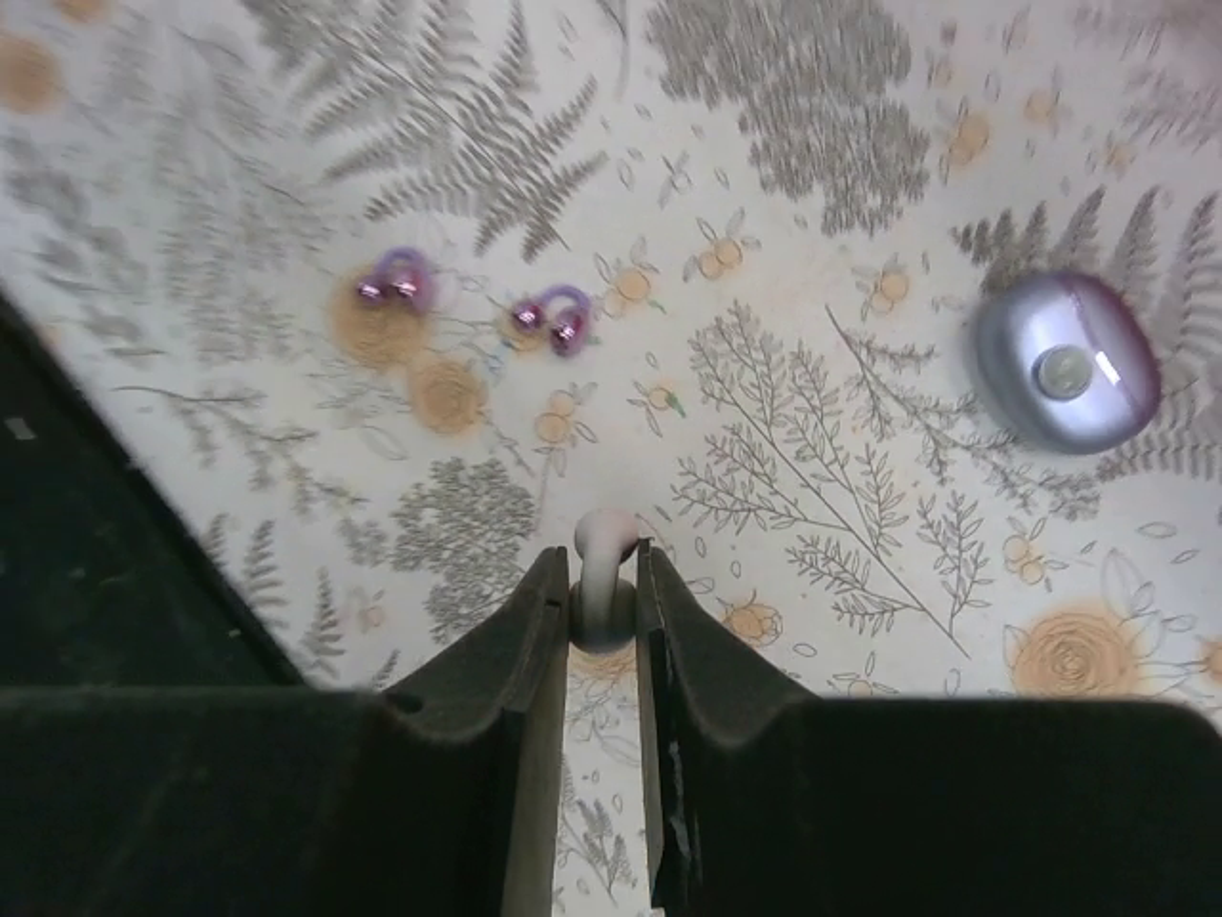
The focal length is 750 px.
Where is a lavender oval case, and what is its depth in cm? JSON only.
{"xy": [1062, 354], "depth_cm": 24.0}
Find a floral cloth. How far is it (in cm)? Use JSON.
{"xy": [787, 190], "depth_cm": 27.3}
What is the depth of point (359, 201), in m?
0.29
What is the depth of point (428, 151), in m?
0.28
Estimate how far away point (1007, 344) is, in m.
0.25
